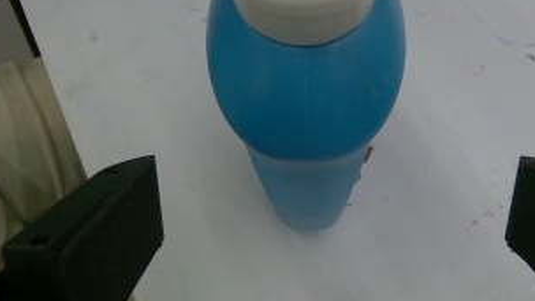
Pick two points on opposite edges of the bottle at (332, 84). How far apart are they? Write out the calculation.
Actual size ~ 4.7 cm
Endpoints: (212, 84), (400, 84)
Apparent size = 400 - 212 = 188 px
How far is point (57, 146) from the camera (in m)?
0.423
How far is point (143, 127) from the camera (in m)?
0.269
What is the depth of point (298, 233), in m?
0.243
